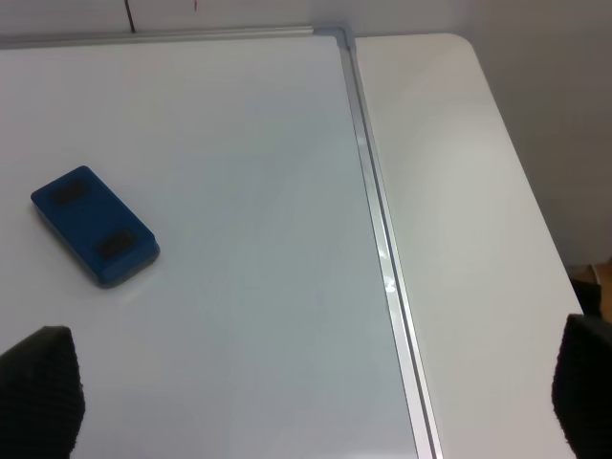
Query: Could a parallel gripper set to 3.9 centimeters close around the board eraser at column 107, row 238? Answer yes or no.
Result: No
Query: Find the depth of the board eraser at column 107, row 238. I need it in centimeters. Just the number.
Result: 47.5
